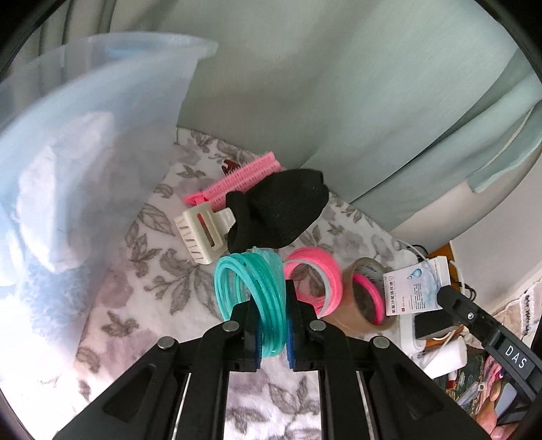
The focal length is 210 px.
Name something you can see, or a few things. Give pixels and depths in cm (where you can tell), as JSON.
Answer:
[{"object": "clear plastic bag", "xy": [85, 152]}, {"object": "black sock", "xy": [281, 209], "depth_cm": 16.5}, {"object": "flowered cloth", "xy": [142, 271], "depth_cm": 16.4}, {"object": "pink rings", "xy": [313, 283]}, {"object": "tape roll", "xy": [364, 294], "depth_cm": 19.1}, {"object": "cream hair clip", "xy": [203, 233], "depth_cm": 17.5}]

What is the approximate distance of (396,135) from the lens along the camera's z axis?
0.643 ft

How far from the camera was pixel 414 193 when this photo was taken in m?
0.276

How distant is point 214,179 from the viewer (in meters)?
0.255

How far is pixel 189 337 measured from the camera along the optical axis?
0.153 meters

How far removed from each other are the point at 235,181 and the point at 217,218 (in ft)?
0.133

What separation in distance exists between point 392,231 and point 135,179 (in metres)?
0.444

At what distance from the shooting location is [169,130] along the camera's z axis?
16.9 centimetres

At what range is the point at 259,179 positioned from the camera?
197mm

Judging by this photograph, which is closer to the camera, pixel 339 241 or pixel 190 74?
pixel 190 74

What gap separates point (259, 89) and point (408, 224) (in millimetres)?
367

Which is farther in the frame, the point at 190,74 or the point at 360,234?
the point at 360,234

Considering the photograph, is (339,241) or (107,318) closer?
(107,318)

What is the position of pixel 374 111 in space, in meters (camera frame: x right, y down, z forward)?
(0.117, -0.135, 0.185)

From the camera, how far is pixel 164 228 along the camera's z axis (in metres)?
0.195

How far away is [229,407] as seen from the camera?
0.423ft

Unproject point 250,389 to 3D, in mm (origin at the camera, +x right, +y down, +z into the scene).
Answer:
(-18, 142, 145)

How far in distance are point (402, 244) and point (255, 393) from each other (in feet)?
1.243
